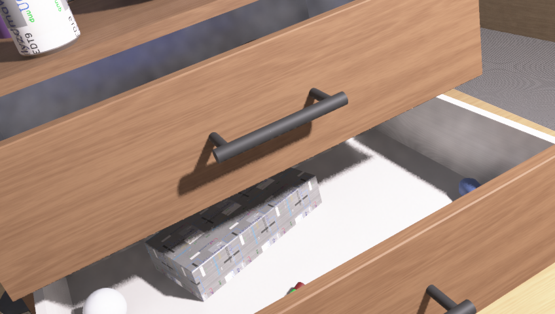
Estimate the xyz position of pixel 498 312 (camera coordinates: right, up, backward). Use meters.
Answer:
(0.243, -0.171, -0.603)

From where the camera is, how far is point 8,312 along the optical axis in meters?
0.752

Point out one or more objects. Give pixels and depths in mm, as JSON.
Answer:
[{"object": "box", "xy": [232, 231], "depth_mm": 542}]

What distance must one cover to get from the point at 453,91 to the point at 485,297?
0.696 m

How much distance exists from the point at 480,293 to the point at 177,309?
0.273 m

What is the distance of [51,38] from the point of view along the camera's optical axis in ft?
1.481

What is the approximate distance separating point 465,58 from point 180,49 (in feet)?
1.168

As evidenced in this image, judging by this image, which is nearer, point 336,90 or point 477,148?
point 336,90

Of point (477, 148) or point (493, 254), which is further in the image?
point (477, 148)

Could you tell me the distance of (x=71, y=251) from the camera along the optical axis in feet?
1.291

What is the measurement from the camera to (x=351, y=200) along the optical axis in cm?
60.4

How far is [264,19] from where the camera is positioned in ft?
2.395

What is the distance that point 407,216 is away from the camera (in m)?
0.558

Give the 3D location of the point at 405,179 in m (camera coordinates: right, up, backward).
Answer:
(0.143, -0.025, -0.614)

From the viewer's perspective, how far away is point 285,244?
1.856 ft

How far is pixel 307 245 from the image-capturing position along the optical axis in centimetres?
55.7

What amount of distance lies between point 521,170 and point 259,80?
0.206 meters

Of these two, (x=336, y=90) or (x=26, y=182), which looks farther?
(x=336, y=90)
